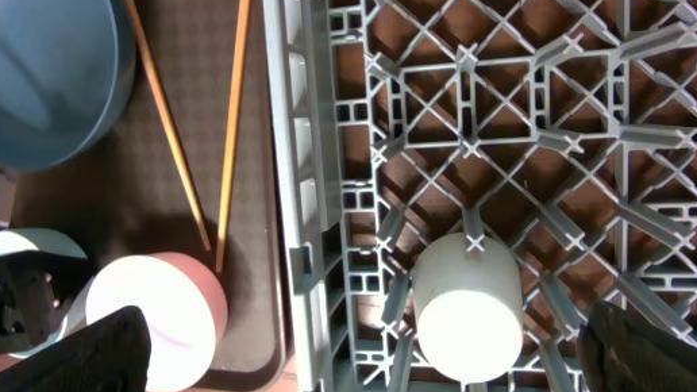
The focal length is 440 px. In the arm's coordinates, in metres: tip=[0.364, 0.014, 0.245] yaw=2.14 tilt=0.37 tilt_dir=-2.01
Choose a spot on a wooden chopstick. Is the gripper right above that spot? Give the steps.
Wooden chopstick: pixel (147, 57)
Spot straight below the gripper: (424, 190)
Error right in the picture ≈ -0.236 m
Error up in the picture ≈ 0.105 m
Picture right, in the arm's axes = (cos(yaw), sin(yaw)) = (cos(2.14), sin(2.14)) = (-0.539, 0.842)
Picture up, in the arm's axes = (-sin(yaw), cos(yaw)) = (-0.842, -0.539)
Move = error right × picture right + error up × picture up = -0.236 × (-0.539, 0.842) + 0.105 × (-0.842, -0.539) = (0.039, -0.255) m
Goal = tip + move = (0.364, 0.014) + (0.039, -0.255) = (0.403, -0.241) m
Length of the move = √(0.039² + (-0.255)²) = 0.258 m
Lined up (within 0.02 m)? 0.258 ≥ 0.02, so no
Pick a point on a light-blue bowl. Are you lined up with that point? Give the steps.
Light-blue bowl: pixel (33, 56)
Spot straight below the gripper: (424, 190)
Error right in the picture ≈ -0.358 m
Error up in the picture ≈ 0.109 m
Picture right, in the arm's axes = (cos(yaw), sin(yaw)) = (cos(2.14), sin(2.14)) = (-0.539, 0.842)
Picture up, in the arm's axes = (-sin(yaw), cos(yaw)) = (-0.842, -0.539)
Move = error right × picture right + error up × picture up = -0.358 × (-0.539, 0.842) + 0.109 × (-0.842, -0.539) = (0.101, -0.360) m
Goal = tip + move = (0.364, 0.014) + (0.101, -0.360) = (0.465, -0.346) m
Length of the move = √(0.101² + (-0.360)²) = 0.374 m
Lined up (within 0.02 m)? 0.374 ≥ 0.02, so no
